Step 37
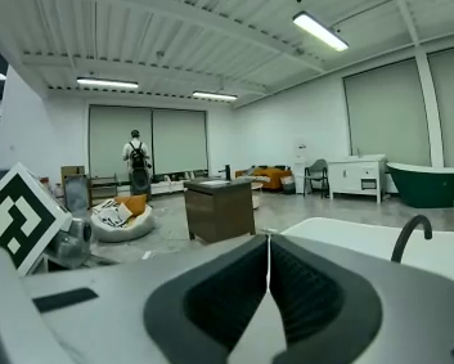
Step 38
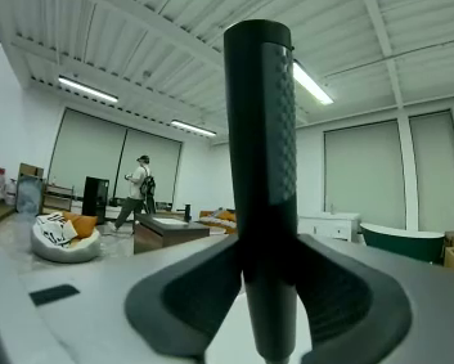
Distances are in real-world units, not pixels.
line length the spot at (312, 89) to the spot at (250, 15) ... 1.33 meters.
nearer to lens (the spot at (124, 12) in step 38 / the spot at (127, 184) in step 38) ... The spot at (124, 12) in step 38.
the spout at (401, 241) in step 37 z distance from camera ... 0.34 meters.
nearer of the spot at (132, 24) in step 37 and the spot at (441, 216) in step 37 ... The spot at (441, 216) in step 37.
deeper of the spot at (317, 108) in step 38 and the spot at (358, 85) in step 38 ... The spot at (317, 108) in step 38.
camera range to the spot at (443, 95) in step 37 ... 1.76 meters.
